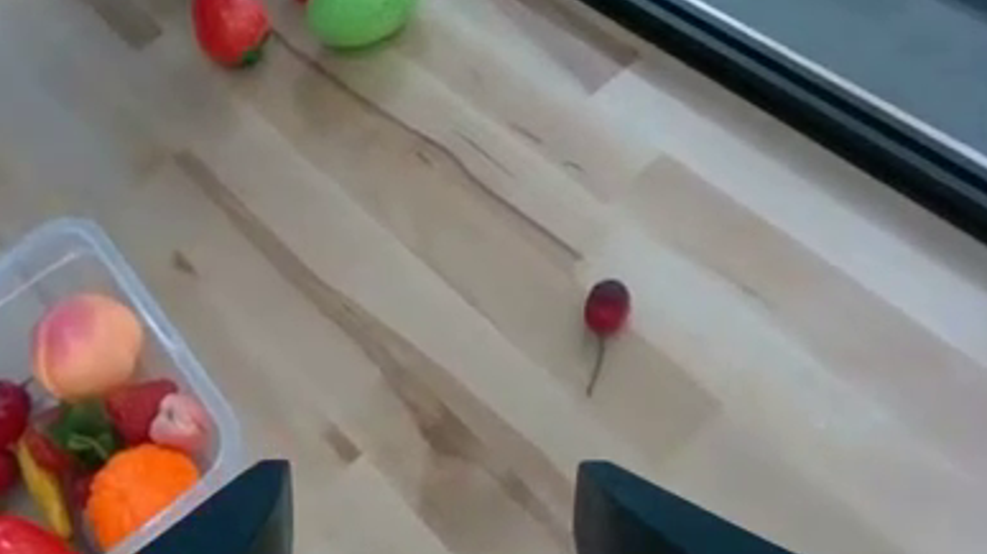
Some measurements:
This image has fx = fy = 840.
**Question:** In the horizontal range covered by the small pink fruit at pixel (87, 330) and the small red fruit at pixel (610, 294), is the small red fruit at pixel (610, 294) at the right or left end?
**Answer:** right

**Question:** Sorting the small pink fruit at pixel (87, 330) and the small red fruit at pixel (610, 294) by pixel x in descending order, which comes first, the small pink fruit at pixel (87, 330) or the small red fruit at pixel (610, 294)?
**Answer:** the small red fruit

